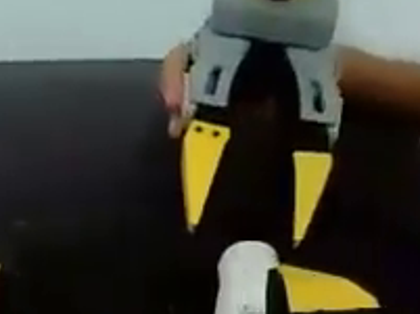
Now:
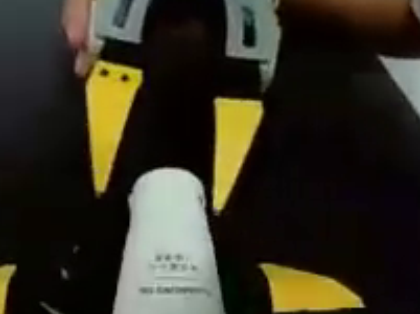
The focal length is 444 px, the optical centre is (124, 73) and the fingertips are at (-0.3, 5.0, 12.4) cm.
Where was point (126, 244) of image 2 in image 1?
[218, 299]
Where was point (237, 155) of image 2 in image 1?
[311, 199]
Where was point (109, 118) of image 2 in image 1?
[202, 165]
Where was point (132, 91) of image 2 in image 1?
[222, 144]
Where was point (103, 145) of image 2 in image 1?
[196, 186]
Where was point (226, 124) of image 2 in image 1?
[303, 172]
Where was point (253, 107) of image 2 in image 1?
[324, 159]
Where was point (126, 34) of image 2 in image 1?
[216, 100]
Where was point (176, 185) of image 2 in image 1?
[257, 254]
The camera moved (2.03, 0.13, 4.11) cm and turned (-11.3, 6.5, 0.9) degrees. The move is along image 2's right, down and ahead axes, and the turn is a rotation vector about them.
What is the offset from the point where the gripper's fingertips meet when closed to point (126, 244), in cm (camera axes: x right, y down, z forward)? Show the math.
In image 1: (218, 299)
Lens distortion: too large to triangulate
Depth ≈ 13.4 cm
Right of the camera ≈ 0.1 cm
Down from the camera ≈ 5.4 cm
From the fingertips = (right, down, depth) - fingertips = (0.1, 5.4, 13.4) - (-0.3, 5.0, 12.4) = (0.4, 0.4, 1.0) cm
Between the fingers? maybe
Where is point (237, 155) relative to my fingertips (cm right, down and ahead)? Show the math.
In image 1: (311, 199)
Lens distortion: too large to triangulate
Depth ≈ 16.7 cm
Right of the camera ≈ 4.4 cm
Down from the camera ≈ 3.2 cm
From the fingertips = (right, down, depth) - fingertips = (4.4, 3.2, 16.7) - (-0.3, 5.0, 12.4) = (4.7, -1.8, 4.3) cm
Between the fingers? no
